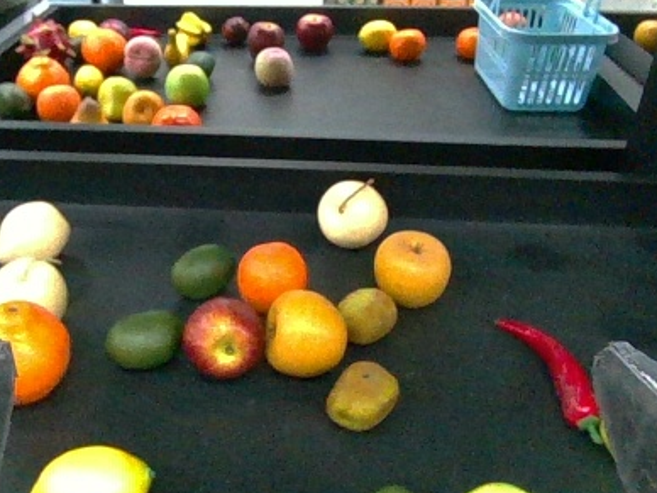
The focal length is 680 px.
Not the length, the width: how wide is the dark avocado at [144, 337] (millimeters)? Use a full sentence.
The width across the dark avocado at [144, 337] works out to 76 mm.
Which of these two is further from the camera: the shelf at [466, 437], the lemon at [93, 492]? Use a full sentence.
Of the shelf at [466, 437] and the lemon at [93, 492], the more remote from the camera is the shelf.
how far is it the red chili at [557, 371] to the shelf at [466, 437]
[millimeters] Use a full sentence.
Going straight from the red chili at [557, 371] to the shelf at [466, 437] covers 126 mm.
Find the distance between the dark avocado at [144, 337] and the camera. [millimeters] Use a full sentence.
From the lens, the dark avocado at [144, 337] is about 684 mm away.
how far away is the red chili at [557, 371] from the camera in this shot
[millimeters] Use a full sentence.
The distance between the camera and the red chili at [557, 371] comes out to 662 mm.
